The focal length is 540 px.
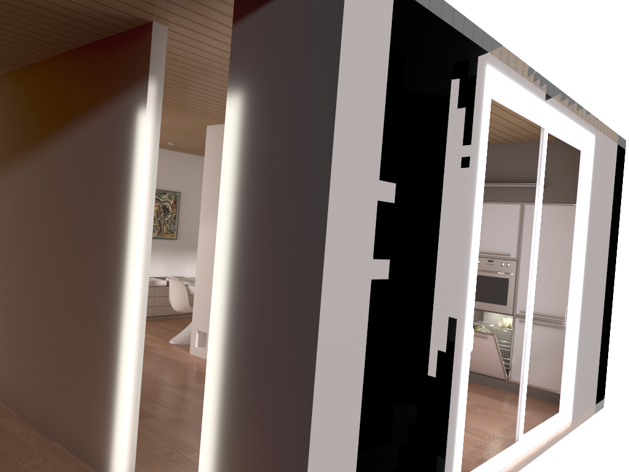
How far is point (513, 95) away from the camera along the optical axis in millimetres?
3579

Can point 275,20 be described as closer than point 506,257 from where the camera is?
Yes

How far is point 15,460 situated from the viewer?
339 centimetres

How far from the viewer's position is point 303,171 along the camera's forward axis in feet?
7.56

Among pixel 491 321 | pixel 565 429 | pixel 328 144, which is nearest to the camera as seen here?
pixel 328 144

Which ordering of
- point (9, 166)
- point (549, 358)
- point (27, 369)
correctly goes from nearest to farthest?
1. point (27, 369)
2. point (9, 166)
3. point (549, 358)

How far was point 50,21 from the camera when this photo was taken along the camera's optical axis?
3267 mm

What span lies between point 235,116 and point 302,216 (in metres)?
0.67

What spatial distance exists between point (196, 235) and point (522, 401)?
660cm

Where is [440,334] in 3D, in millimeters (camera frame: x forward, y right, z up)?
(2999, 695, -539)

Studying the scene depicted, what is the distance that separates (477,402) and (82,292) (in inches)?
152

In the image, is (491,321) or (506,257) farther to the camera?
(491,321)

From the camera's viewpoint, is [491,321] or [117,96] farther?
[491,321]

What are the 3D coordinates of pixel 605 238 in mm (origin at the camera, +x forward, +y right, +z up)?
(5504, 2945, -22)

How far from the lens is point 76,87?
3733mm

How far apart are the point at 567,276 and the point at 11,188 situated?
523 centimetres

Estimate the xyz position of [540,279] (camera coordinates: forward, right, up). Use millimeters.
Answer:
(5734, 2383, -462)

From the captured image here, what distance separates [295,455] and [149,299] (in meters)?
6.48

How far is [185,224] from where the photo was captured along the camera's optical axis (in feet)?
30.6

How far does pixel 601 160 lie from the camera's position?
5.20 meters

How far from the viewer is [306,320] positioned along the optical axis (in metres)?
2.26

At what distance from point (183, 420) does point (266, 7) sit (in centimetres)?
319

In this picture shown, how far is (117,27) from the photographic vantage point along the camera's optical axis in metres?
3.29
